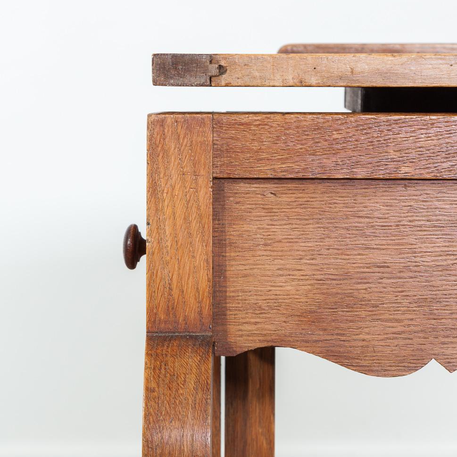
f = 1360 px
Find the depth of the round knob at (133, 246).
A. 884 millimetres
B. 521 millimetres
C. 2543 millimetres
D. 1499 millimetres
A
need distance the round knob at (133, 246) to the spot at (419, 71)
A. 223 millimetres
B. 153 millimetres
A
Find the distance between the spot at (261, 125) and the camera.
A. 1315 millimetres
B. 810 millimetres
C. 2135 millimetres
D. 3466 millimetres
B
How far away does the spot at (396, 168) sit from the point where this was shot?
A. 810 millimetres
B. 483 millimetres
A
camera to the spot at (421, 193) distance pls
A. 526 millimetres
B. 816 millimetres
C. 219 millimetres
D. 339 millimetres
B
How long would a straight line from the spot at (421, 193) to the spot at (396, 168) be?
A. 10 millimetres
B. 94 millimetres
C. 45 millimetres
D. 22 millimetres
D
